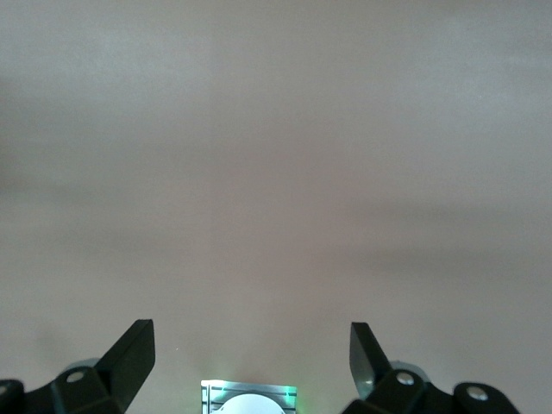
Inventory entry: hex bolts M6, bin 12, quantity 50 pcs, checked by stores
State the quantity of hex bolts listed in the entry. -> 50 pcs
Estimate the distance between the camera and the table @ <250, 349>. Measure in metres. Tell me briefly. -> The camera is 0.658 m from the table @ <250, 349>.
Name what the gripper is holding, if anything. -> Nothing
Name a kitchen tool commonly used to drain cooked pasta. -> A colander
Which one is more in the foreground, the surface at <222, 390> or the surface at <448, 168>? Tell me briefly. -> It's the surface at <448, 168>.
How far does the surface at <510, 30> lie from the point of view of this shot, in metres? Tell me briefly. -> It's 0.493 m away.
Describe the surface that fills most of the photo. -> It is a plain, smooth, greyish-beige surface with nothing lying on it.
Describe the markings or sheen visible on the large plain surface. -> It is mostly smooth, with soft, blurry patches of light and shadow.
